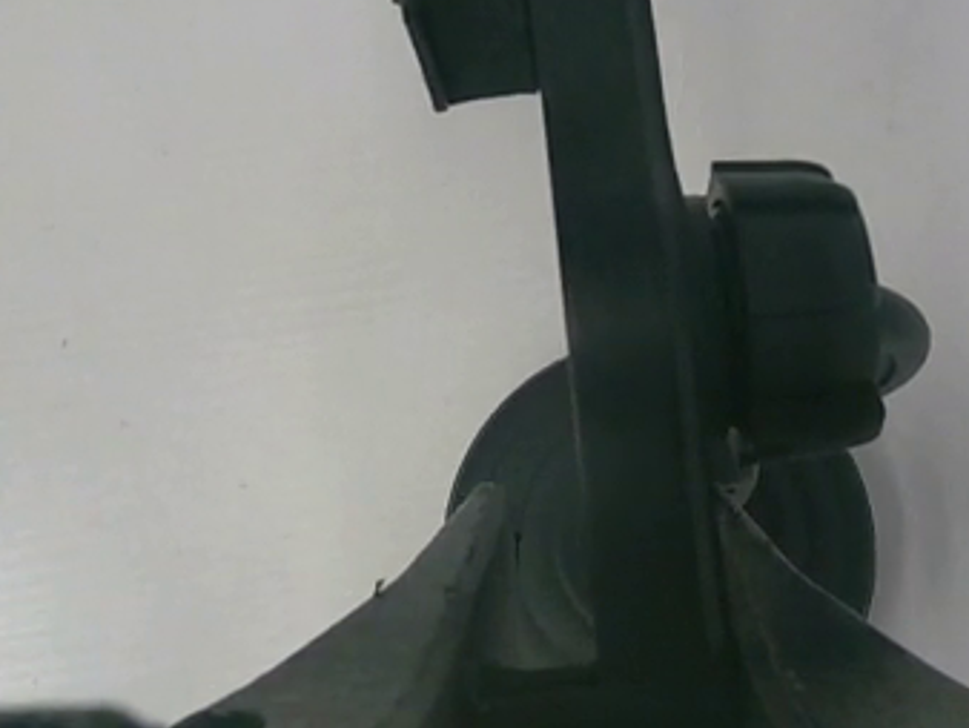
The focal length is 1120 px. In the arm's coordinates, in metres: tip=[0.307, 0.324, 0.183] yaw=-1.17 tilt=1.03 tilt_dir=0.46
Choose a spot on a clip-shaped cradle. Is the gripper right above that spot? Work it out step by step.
Clip-shaped cradle: pixel (583, 167)
Going straight down, the gripper lands at: (598, 514)
Offset right in the image ≈ 0.005 m
Offset up in the image ≈ 0.032 m
Image right, in the arm's axes = (cos(yaw), sin(yaw)) = (cos(-1.17), sin(-1.17)) = (0.390, -0.921)
Image up, in the arm's axes = (-sin(yaw), cos(yaw)) = (0.921, 0.390)
Move = offset right × image right + offset up × image up = 0.005 × (0.390, -0.921) + 0.032 × (0.921, 0.390) = (0.031, 0.008) m
Goal = tip + move = (0.307, 0.324) + (0.031, 0.008) = (0.338, 0.332) m
Length of the move = √(0.031² + 0.008²) = 0.032 m
Lined up (within 0.02 m)? 0.032 ≥ 0.02, so no
